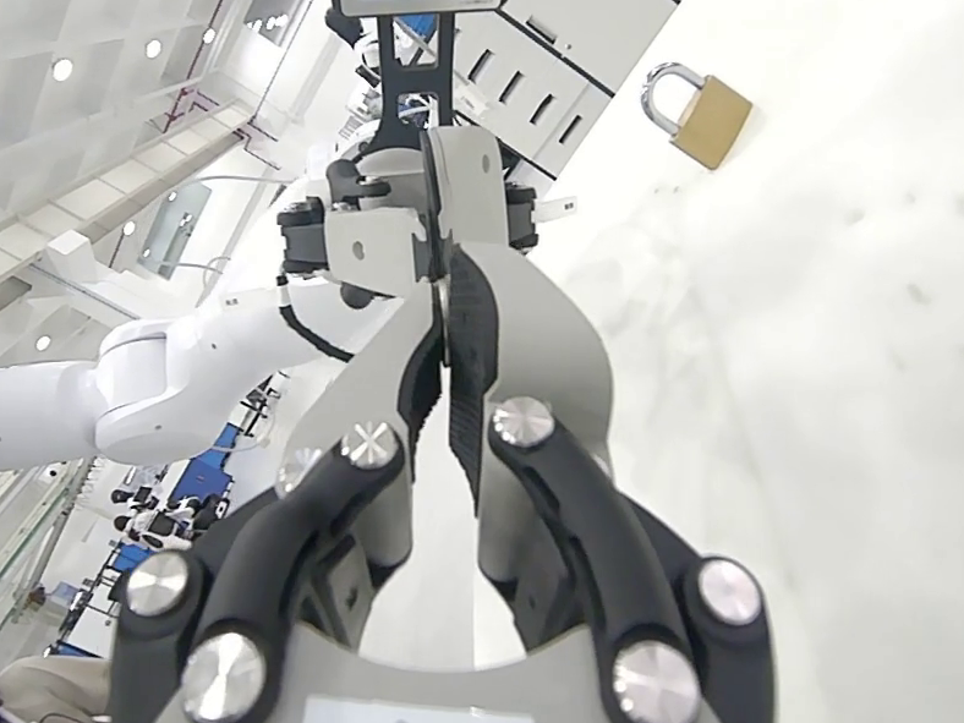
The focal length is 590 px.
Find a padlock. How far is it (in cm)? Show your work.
Location: (715, 113)
Endpoints: (671, 138), (712, 77)
Span in pixels = √((712 − 671)² + (138 − 77)²) = 73 px
Physical span ≈ 3.8 cm
Distance = focal length × physical span ÷ span in pixels = 590 × 3.8 ÷ 73 = 30.7 cm
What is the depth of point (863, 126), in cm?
23.3
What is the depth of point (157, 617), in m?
0.07
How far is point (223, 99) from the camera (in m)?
5.52
